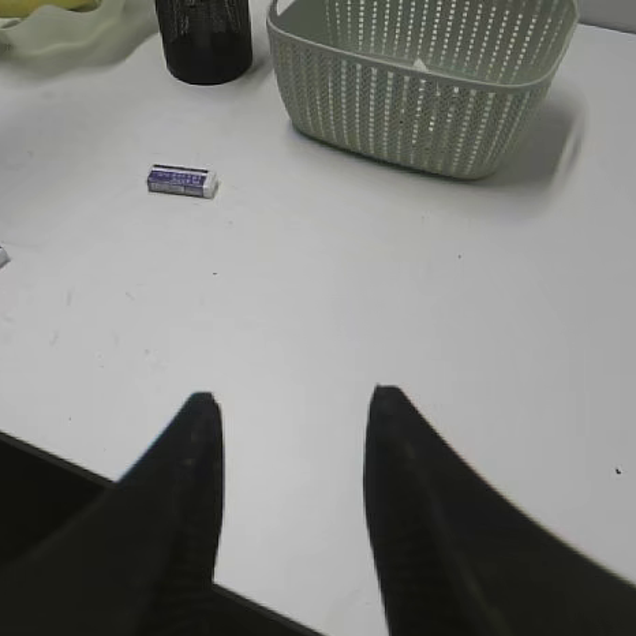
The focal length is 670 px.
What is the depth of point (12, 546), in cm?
104.4
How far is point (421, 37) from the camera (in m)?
0.568
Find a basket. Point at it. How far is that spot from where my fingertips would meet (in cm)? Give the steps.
Where the fingertips would meet: at (297, 443), depth ~ 12.1 cm
Basket: at (423, 82), depth ~ 43.0 cm
Ahead = object depth - fingertip depth = 43.0 - 12.1 = 30.9 cm
Right of the fingertips ~ 7.8 cm
Down from the fingertips ~ -16.6 cm
Distance = sqrt(ahead**2 + right**2 + down**2) = sqrt(30.9**2 + 7.8**2 + (-16.6)**2) = 35.9 cm
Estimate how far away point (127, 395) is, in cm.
38.7
